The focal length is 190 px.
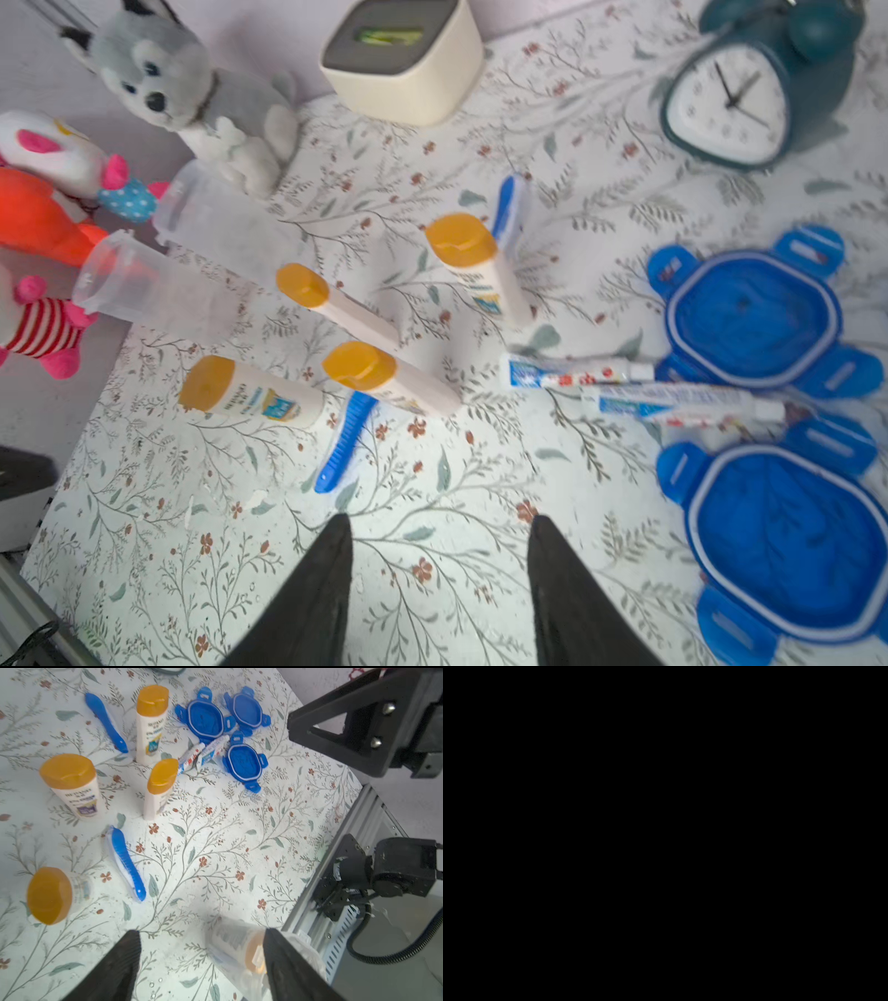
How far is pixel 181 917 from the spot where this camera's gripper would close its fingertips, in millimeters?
199

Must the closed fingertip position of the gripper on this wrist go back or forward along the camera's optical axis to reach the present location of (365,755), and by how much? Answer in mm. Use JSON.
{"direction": "forward", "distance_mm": 57}

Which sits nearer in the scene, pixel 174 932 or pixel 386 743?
pixel 386 743

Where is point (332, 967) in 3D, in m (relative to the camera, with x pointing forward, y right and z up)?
(0.371, 0.208, -0.234)

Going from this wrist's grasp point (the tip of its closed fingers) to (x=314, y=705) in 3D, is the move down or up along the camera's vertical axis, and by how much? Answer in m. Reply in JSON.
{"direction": "up", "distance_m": 0.146}

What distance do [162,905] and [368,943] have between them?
0.447 m

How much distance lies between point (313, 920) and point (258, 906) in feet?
0.426

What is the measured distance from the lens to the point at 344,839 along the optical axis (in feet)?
1.525

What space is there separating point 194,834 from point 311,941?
11.44 inches

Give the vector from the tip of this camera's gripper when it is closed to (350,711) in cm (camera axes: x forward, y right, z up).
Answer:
(5.0, 10.3, 13.5)

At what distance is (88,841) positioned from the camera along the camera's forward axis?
0.245 meters

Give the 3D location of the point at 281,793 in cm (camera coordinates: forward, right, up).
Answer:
(41.8, 12.9, 8.5)

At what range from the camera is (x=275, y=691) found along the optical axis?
1.615ft

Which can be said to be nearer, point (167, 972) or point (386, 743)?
point (386, 743)

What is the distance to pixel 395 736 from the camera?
13.7cm

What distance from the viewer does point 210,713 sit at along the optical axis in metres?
0.382

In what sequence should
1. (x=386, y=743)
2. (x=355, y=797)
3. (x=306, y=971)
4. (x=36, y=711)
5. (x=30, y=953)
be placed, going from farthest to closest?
1. (x=355, y=797)
2. (x=36, y=711)
3. (x=30, y=953)
4. (x=386, y=743)
5. (x=306, y=971)

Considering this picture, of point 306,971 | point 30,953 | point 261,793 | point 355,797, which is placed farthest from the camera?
point 355,797

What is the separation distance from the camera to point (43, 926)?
207 millimetres

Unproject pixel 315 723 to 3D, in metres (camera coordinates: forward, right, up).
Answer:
(0.157, 0.075, 0.085)

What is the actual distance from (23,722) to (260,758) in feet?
1.316

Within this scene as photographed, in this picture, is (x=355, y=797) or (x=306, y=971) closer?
(x=306, y=971)

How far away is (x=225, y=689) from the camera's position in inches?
16.45

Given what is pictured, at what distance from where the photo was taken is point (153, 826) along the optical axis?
0.286 m

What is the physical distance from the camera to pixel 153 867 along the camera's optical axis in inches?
10.77

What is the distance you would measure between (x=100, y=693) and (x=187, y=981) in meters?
0.446

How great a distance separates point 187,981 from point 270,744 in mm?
455
